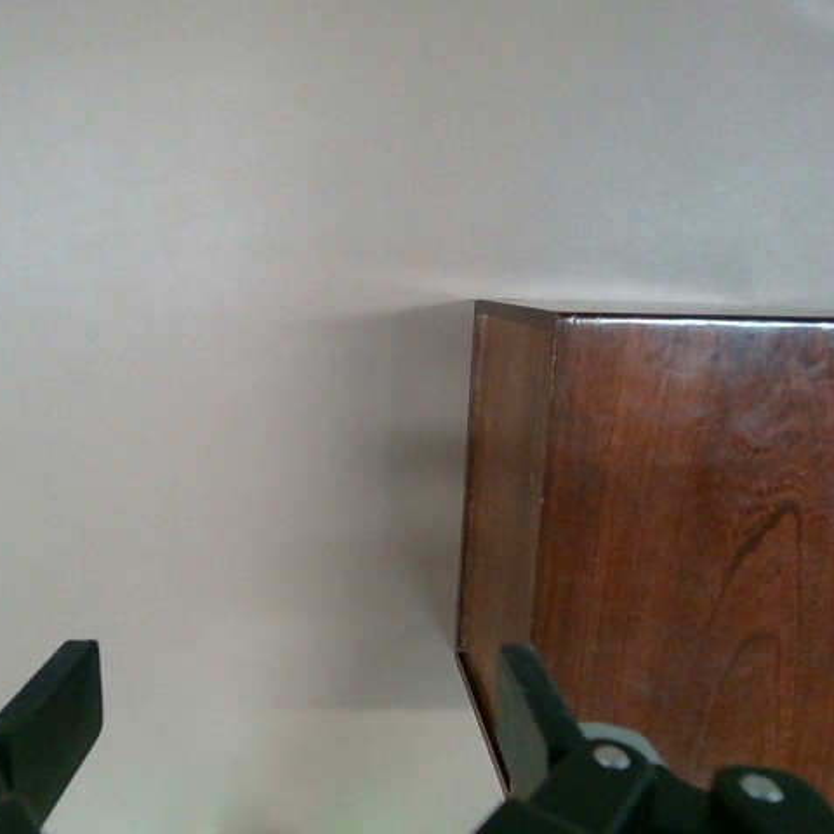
**Estimate the left/right move needed to align the gripper with the box at pixel [699, 541]. Give it in cm.**
23.5 right

**remaining TCP advance to the box at pixel [699, 541]? Give it in cm. Leave out the unit.**
25.5

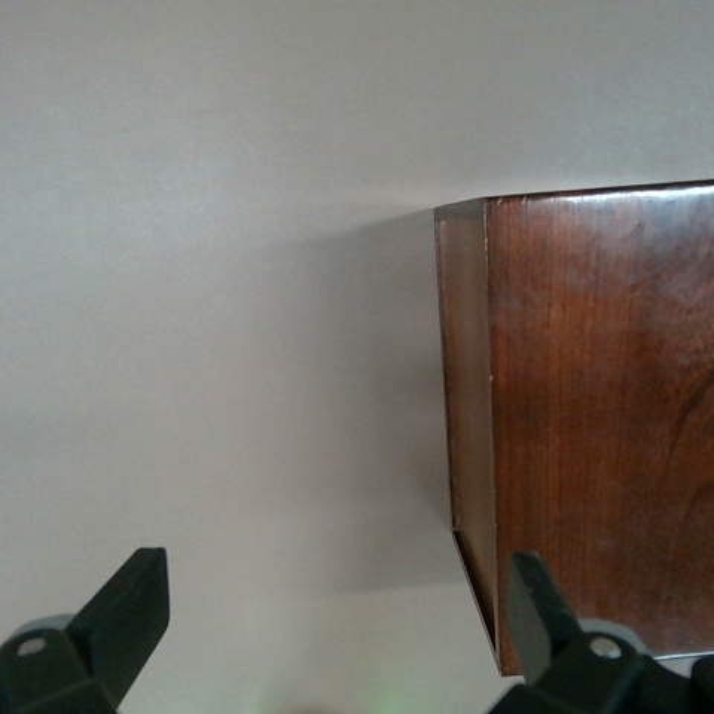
**Estimate the left/right move needed to align the gripper with the box at pixel [652, 417]. Give it in cm.**
19.7 right

**remaining TCP advance to the box at pixel [652, 417]? Give it in cm. Leave out the unit.**
22.3

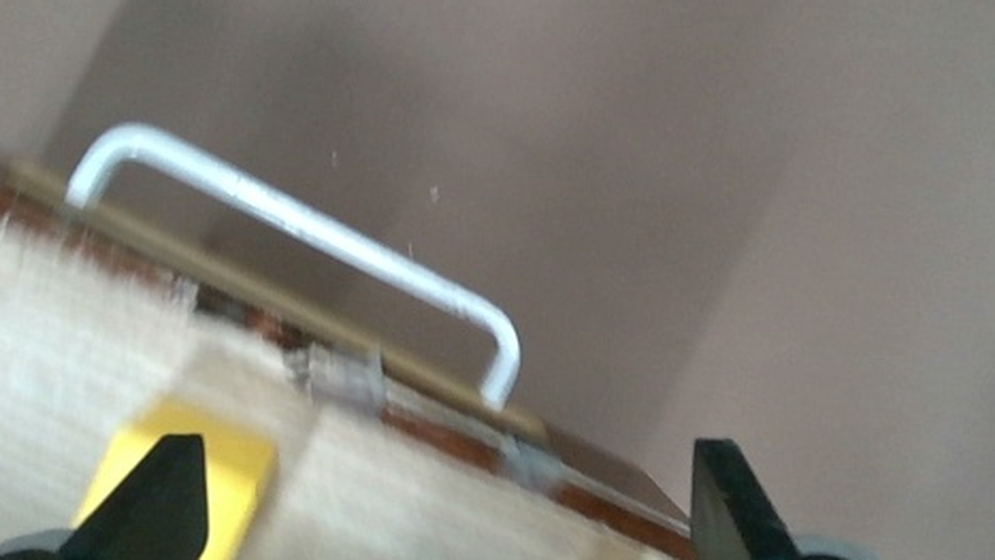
**Estimate the left/right move needed to align the gripper with the yellow block at pixel [233, 467]. Give it in cm.**
8.4 left

**remaining TCP advance to the yellow block at pixel [233, 467]? Give it in cm. Leave out the unit.**
12.0

